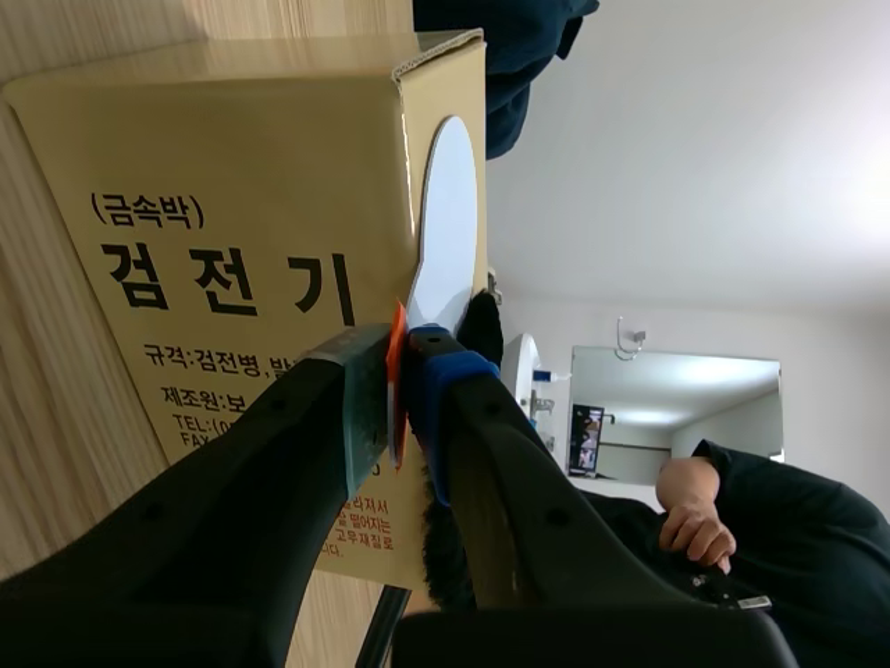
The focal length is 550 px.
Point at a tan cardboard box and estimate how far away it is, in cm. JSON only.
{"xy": [237, 181], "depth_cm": 12.7}
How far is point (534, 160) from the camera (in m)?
1.624
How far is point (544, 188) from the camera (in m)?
1.757
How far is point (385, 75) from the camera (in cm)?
11.0
